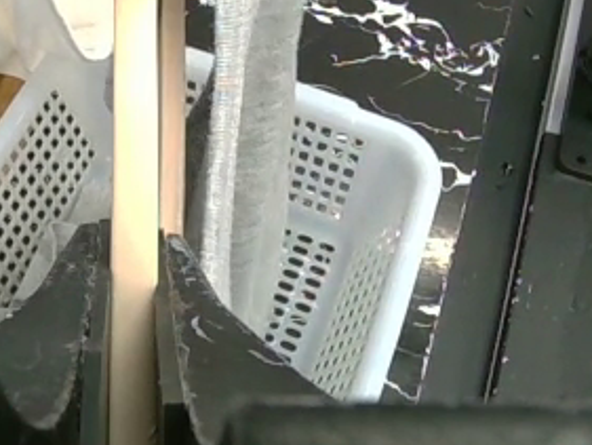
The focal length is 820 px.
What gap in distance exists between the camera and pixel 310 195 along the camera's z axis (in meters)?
0.576

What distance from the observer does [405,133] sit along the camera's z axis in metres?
0.511

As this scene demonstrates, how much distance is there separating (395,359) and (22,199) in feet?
0.873

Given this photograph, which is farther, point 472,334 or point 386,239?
point 472,334

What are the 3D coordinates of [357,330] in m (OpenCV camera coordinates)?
(0.033, 0.061, 0.491)

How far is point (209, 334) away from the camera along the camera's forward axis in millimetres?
96

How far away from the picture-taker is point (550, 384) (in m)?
0.563

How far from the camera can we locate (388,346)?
1.493 ft

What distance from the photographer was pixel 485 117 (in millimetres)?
654

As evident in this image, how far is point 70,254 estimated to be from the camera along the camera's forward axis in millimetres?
122

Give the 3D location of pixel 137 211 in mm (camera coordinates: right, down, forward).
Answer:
(-22, -1, 115)

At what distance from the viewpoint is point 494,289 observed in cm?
59.6

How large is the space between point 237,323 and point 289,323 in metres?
0.463

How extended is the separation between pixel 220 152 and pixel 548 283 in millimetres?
439

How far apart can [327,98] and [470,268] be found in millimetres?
168

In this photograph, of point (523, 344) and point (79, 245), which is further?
point (523, 344)

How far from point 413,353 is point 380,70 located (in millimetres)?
226

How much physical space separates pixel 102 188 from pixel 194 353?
1.706ft

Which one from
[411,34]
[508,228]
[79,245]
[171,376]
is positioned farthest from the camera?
[411,34]

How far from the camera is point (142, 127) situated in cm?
11.7

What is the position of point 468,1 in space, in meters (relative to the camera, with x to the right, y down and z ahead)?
(0.142, -0.185, 0.701)

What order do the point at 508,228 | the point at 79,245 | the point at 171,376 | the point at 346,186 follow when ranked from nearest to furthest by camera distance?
the point at 171,376 < the point at 79,245 < the point at 346,186 < the point at 508,228

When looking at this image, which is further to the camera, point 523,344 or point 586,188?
point 586,188
